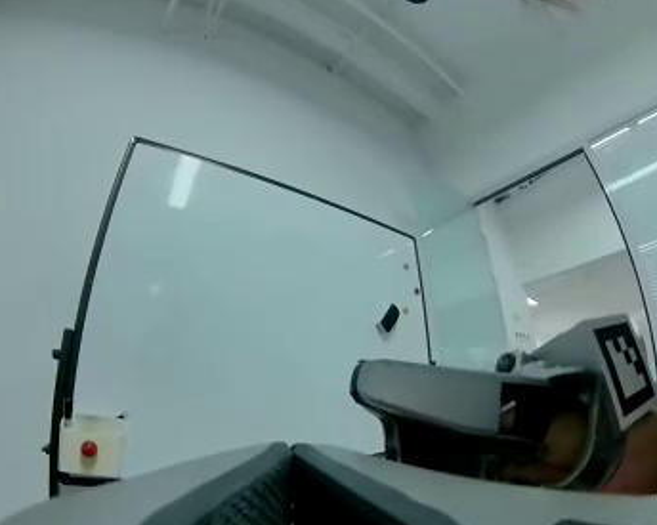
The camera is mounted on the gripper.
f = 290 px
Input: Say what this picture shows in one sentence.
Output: A tilted, low view of a large whiteboard in a pale room, with grey gripper parts in the foreground and a black-and-white square marker at the right.
Input: distance camera point 512,193
Roughly is fine.
Output: About 6 ft.
Input: I want to know how far point 127,153 is from the camera. Roughly is fine.
Output: About 2 ft.
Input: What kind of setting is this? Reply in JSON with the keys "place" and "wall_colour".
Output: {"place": "indoor room, like an office or lab", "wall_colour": "white"}
Input: Tell me the distance between the camera and the board near 241,329. Roughly is fine.
Output: About 2 ft.
Input: What depth does the camera see point 396,75 at? Roughly is fine.
Output: About 7 ft.
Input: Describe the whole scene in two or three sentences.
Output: The camera looks up at a whiteboard with a dark frame, which has a black object and a few small dots near its right edge. Grey and black device parts fill the bottom of the view, and a patterned black-and-white tag is on a pale piece at the right. Behind them are glass panels and a white ceiling, and a pale box with a red round spot is at the lower left.
